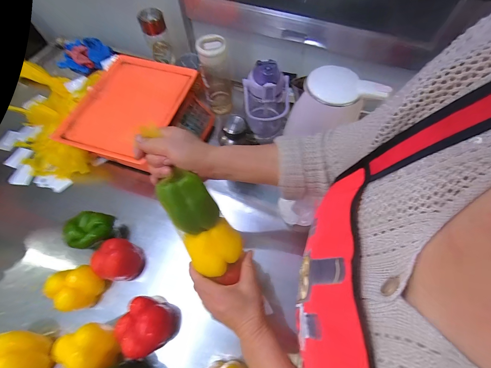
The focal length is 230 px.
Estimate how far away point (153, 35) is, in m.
0.612
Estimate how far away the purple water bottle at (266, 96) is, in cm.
60.1
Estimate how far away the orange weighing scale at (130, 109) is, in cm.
61.3
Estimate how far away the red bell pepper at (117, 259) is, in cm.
46.9
